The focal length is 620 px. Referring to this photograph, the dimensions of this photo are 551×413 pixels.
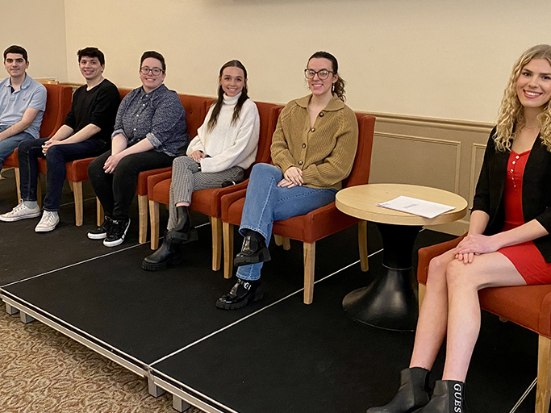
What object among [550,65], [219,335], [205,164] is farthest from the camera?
[205,164]

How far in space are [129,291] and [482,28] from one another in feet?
8.24

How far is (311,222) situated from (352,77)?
5.83 feet

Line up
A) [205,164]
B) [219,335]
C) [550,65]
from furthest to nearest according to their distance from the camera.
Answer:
[205,164]
[219,335]
[550,65]

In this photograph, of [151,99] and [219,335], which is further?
[151,99]

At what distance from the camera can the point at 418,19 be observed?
389 centimetres

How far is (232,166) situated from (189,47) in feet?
7.16

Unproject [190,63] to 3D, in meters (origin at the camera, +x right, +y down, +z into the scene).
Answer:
(-0.74, -1.25, 5.39)

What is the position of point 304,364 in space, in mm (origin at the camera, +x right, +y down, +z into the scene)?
(112, 603, 2397)

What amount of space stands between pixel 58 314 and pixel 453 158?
98.3 inches

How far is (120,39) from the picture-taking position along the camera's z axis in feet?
19.6

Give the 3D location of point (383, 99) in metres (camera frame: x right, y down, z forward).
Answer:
(0.74, -0.73, 4.18)

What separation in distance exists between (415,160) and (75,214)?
237cm

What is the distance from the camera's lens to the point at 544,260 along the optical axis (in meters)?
2.13

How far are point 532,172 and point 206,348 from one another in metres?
1.43

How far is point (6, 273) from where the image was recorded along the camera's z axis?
3.32 m

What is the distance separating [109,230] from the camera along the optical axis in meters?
3.82

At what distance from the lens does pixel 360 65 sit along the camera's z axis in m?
4.24

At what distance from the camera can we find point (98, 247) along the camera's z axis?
12.3 ft

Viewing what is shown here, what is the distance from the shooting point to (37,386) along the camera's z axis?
245cm

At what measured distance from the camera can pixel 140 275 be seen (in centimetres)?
330

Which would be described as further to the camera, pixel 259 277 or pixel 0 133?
pixel 0 133

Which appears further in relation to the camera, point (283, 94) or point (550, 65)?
point (283, 94)
